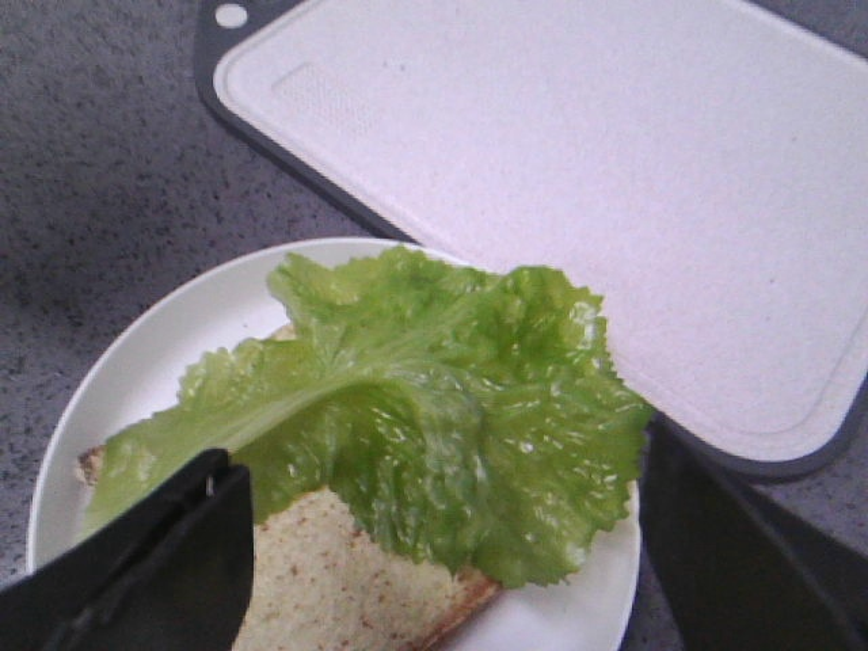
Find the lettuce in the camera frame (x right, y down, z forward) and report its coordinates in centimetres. (0.8, 2.6, 19.2)
